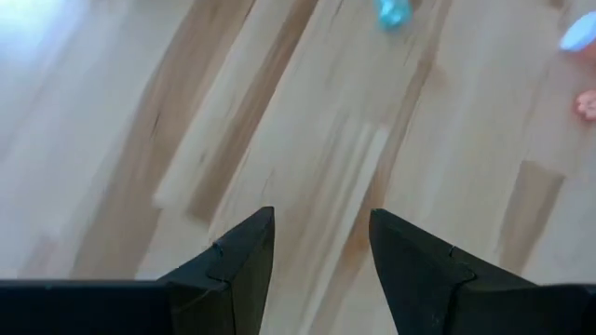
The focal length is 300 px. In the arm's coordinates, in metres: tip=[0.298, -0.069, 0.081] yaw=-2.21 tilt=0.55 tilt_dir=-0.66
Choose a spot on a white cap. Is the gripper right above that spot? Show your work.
White cap: pixel (580, 35)
Going straight down, the gripper lands at: (314, 226)
Gap right in the picture ≈ 0.191 m
Gap up in the picture ≈ 0.134 m
Picture right, in the arm's axes = (cos(yaw), sin(yaw)) = (cos(-2.21), sin(-2.21)) = (-0.597, -0.803)
Picture up, in the arm's axes = (-sin(yaw), cos(yaw)) = (0.803, -0.597)
Move = gap right × picture right + gap up × picture up = 0.191 × (-0.597, -0.803) + 0.134 × (0.803, -0.597) = (-0.006, -0.233) m
Goal = tip + move = (0.298, -0.069) + (-0.006, -0.233) = (0.292, -0.302) m
Length of the move = √((-0.006)² + (-0.233)²) = 0.233 m
Lined up (within 0.02 m)? 0.233 ≥ 0.02, so no
